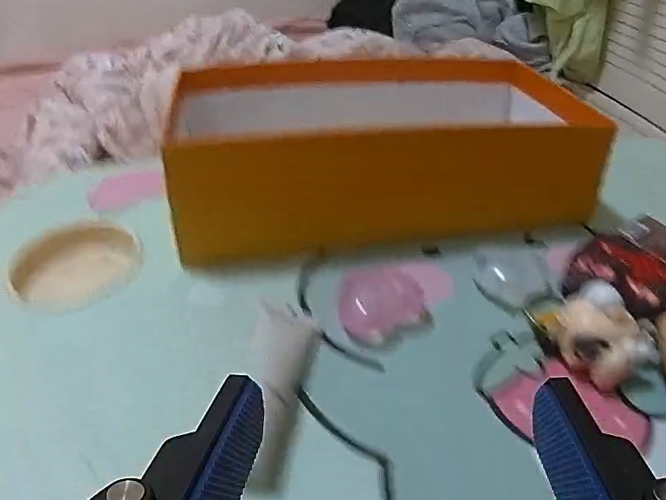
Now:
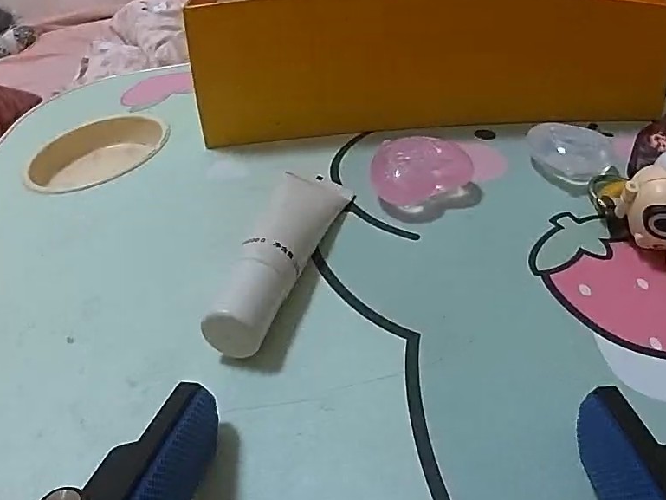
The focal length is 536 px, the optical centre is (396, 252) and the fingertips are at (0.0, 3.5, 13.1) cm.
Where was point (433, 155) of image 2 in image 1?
[391, 288]
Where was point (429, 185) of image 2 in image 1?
[389, 316]
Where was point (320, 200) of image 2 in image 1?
[296, 336]
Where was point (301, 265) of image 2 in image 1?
[287, 399]
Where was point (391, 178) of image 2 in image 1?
[356, 311]
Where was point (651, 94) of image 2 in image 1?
[581, 201]
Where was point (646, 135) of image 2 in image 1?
[575, 259]
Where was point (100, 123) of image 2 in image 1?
[72, 229]
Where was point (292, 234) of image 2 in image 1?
[276, 374]
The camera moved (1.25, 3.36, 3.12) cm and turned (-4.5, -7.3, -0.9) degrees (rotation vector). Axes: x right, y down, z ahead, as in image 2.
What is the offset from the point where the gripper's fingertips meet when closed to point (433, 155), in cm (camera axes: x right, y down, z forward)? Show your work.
Same point in image 1: (391, 288)
Lens distortion: small
Corrected for the turn = (391, 288) rotated by (4.5, 7.3, 0.9) degrees = (459, 246)
Disparity in y = 246 − 155 = 91 px
Pixels from centre = 246 − 252 = -6 px
Depth = (focal length × move down − pixels from centre × move ahead) ÷ disparity = (536 × 3.36 − (-6) × 3.12) ÷ 91 = (1800.96 − (-18.72)) ÷ 91 = 1819.68 ÷ 91 = 20.0 cm
Right of the camera = (x − centre x) × depth ÷ focal length = (433 − 396) × 20.0 ÷ 536 = 1.4 cm
Down from the camera = (y − centre y) × depth ÷ focal length = (155 − 252) × 20.0 ÷ 536 = -3.6 cm
Offset = (right, down, depth) − fingertips = (1.4, -3.6, 20.0) − (0.0, 3.5, 13.1) = (1.4, -7.1, 6.9) cm
If I closed now, would that point be between the fingertips? no
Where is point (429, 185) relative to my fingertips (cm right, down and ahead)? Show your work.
Same point in image 1: (389, 316)
Lens distortion: small
Corrected for the turn = (389, 316) rotated by (4.5, 7.3, 0.9) degrees = (457, 274)
Disparity in y = 274 − 185 = 89 px
Pixels from centre = 274 − 252 = 22 px
Depth = (focal length × move down − pixels from centre × move ahead) ÷ disparity = (536 × 3.36 − 22 × 3.12) ÷ 89 = (1800.96 − 68.64) ÷ 89 = 1732.32 ÷ 89 = 19.5 cm
Right of the camera = (x − centre x) × depth ÷ focal length = (429 − 396) × 19.5 ÷ 536 = 1.2 cm
Down from the camera = (y − centre y) × depth ÷ focal length = (185 − 252) × 19.5 ÷ 536 = -2.4 cm
Offset = (right, down, depth) − fingertips = (1.2, -2.4, 19.5) − (0.0, 3.5, 13.1) = (1.2, -5.9, 6.4) cm
If I closed now, would that point be between the fingertips? no
